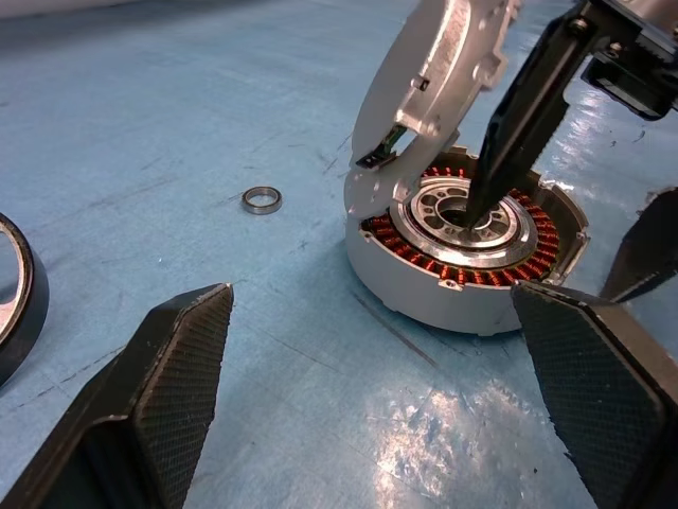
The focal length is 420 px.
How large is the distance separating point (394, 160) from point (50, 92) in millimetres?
290

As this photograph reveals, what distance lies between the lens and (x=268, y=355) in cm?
14.6

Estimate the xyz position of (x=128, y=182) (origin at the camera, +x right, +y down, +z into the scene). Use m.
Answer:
(-0.110, -0.040, 0.220)

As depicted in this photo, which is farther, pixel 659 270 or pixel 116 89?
pixel 116 89

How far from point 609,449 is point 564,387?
0.015 metres

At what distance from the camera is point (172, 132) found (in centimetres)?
26.6

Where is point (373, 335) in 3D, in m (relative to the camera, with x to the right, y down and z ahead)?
(0.013, 0.029, 0.156)

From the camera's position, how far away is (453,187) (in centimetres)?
17.6

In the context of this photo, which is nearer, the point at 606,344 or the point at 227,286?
the point at 606,344

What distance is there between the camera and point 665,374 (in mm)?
62

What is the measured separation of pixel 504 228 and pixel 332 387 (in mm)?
89

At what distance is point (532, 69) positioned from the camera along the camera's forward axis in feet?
0.432

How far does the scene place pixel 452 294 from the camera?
0.462 ft

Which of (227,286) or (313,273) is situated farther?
(313,273)

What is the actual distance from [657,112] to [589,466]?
14.0cm

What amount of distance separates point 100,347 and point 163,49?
0.341m

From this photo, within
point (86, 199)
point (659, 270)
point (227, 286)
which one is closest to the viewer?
point (227, 286)

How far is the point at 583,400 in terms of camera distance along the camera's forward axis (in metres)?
0.075

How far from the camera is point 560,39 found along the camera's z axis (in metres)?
0.127

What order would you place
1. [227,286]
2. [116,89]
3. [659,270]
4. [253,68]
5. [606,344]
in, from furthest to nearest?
[253,68]
[116,89]
[659,270]
[227,286]
[606,344]

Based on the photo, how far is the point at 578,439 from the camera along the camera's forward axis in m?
0.077

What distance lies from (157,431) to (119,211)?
16.5cm

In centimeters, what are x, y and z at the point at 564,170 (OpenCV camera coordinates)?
(14.4, -5.6, 26.3)
